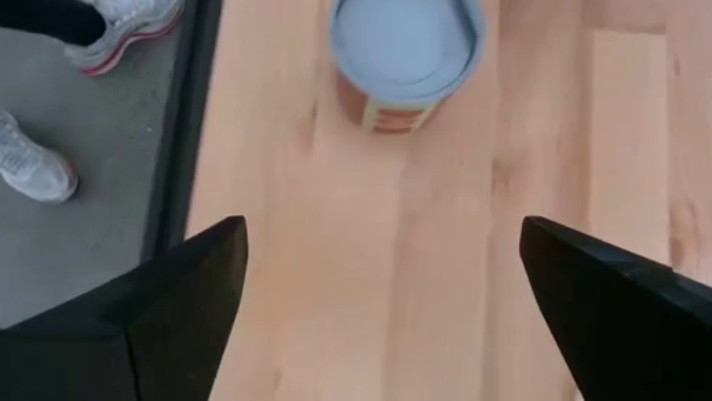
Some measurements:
The lateral and vertical move bringing the gripper in line with the can at pixel <405, 8> is 13 millimeters right and 48 millimeters up.
Ignoring sideways offset, the can at pixel <405, 8> is ahead of the fingertips along the approach axis by 101 millimeters.
